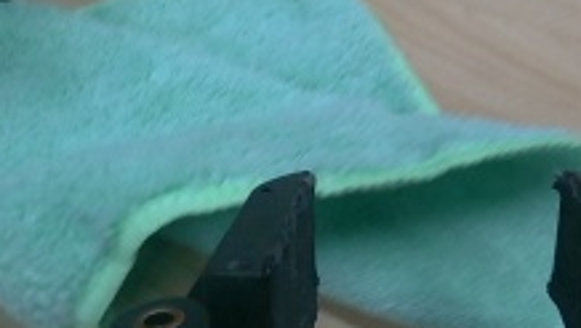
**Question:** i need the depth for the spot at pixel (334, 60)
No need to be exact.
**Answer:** about 21 centimetres

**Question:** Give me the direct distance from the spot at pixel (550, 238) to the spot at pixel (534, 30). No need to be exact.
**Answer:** about 9 centimetres

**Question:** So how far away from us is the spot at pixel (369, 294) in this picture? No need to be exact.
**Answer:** about 15 centimetres

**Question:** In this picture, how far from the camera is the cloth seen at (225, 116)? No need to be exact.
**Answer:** about 19 centimetres

